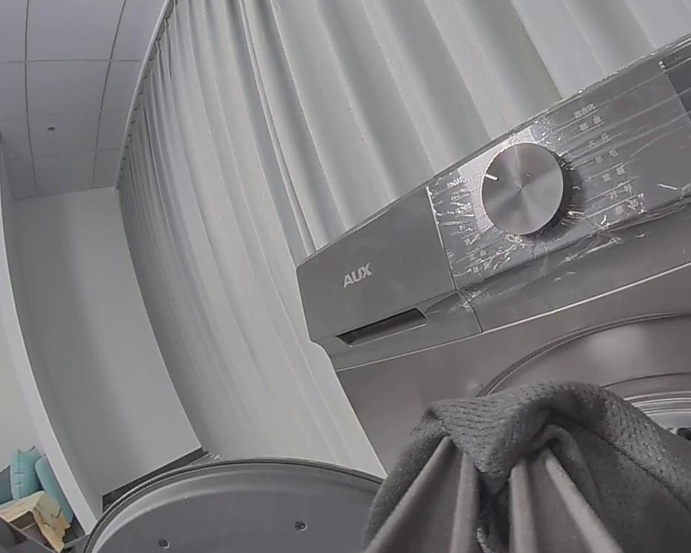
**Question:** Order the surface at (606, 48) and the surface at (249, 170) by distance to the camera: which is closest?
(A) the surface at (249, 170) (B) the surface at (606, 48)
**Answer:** B

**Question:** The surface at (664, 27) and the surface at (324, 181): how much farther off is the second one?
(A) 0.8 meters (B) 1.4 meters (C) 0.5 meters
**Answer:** A

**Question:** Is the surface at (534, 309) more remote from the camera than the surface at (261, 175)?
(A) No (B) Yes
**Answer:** A

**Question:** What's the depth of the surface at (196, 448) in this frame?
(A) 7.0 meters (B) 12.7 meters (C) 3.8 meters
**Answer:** C

